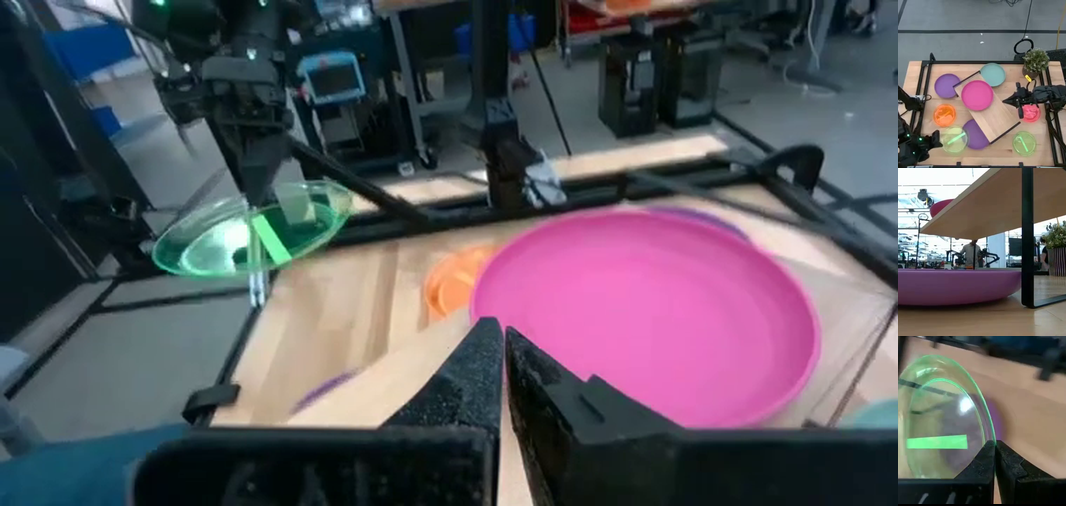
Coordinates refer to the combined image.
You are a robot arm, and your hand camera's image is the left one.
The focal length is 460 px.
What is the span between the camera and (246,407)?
48.1 cm

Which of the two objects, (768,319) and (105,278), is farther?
(105,278)

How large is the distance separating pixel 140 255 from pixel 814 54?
12.786 feet

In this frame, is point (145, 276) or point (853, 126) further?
point (853, 126)

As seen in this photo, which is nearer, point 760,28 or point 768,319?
point 768,319

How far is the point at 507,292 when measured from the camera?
313 millimetres

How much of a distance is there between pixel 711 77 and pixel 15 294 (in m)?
3.780

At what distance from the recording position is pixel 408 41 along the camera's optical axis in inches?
100.01

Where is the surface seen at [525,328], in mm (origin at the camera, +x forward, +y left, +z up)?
(294, -48, -48)

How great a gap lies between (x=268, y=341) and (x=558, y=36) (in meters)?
3.927

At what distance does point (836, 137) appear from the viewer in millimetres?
2309

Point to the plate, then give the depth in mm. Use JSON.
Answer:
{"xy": [253, 229], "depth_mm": 419}

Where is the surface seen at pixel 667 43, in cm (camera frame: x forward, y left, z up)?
(256.5, -122.7, 120.4)

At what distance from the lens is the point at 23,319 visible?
209.3cm

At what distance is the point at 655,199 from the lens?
2.155ft

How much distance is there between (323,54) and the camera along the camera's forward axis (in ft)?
8.025

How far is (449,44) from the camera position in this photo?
9.916ft

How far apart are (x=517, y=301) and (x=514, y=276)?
22 mm
